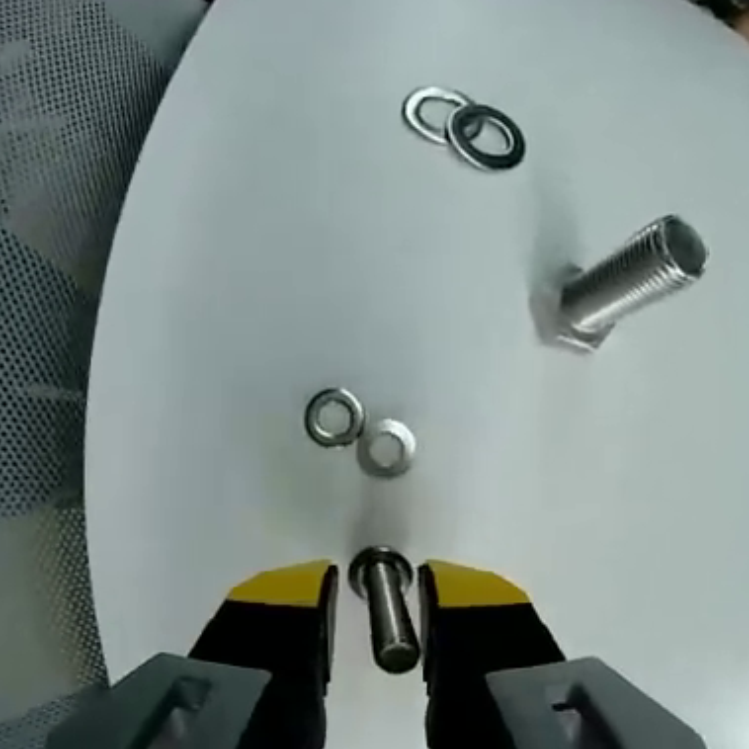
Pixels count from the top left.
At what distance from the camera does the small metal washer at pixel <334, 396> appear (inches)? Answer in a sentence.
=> The distance from the camera to the small metal washer at pixel <334, 396> is 5.6 inches.
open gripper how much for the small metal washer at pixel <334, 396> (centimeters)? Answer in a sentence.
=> The physical width of the small metal washer at pixel <334, 396> comes out to 2.0 centimeters.
